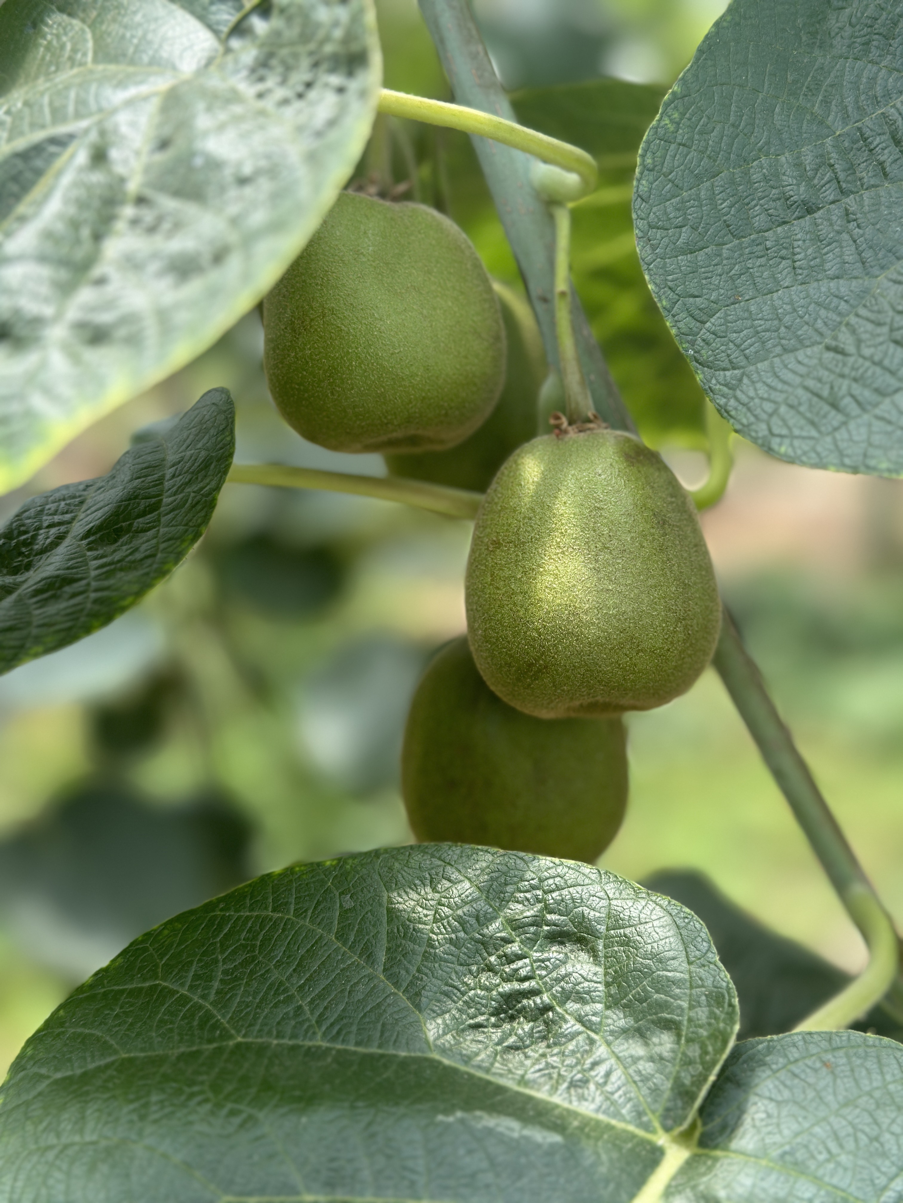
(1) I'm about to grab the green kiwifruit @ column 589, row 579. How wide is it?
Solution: 5.3 cm.
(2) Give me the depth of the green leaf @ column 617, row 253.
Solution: 50.1 cm.
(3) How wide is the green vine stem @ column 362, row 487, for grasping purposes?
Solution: 0.4 cm.
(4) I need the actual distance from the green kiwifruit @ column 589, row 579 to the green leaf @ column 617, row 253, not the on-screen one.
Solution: 17.8 cm.
